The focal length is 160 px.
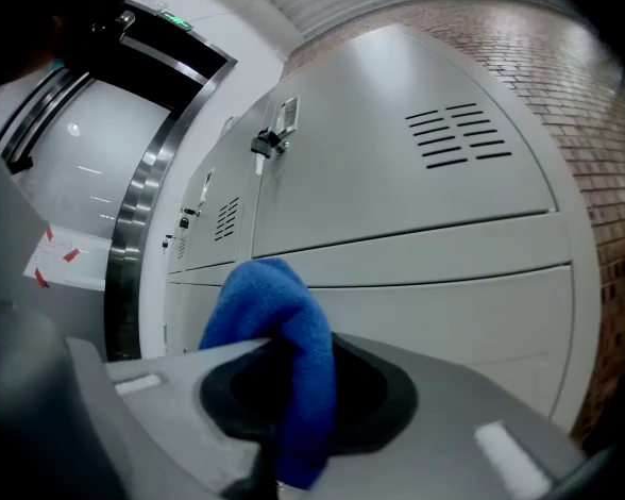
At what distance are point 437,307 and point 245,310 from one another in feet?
0.358

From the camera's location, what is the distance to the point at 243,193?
22.2 cm

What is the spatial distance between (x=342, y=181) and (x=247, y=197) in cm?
14.7

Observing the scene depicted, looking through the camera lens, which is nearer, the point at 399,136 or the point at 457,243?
the point at 457,243

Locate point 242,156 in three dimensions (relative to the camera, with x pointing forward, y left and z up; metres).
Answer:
(0.263, 0.130, 0.175)

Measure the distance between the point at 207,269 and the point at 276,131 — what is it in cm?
25.2

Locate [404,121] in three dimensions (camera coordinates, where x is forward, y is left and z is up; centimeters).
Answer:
(10.5, -7.8, 11.0)

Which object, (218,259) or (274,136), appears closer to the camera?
(274,136)

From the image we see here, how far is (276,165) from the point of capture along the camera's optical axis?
0.189 metres

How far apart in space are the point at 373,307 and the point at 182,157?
0.971 metres

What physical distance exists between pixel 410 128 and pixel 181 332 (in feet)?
1.767

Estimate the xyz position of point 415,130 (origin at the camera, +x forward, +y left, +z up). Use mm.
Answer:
(99, -82, 97)

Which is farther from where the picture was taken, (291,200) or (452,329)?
(291,200)

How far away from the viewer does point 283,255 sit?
0.148m

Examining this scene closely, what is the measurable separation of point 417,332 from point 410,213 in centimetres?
7.4

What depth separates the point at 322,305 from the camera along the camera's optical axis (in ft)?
0.378

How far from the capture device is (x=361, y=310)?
0.324 ft

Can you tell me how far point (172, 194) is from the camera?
560 millimetres

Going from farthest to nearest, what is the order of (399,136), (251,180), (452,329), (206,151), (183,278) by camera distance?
(206,151) → (183,278) → (251,180) → (399,136) → (452,329)

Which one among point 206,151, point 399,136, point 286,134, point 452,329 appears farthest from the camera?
point 206,151

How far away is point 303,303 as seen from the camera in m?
0.085

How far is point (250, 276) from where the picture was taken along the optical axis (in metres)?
0.092

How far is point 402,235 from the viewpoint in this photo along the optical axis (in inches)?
3.71
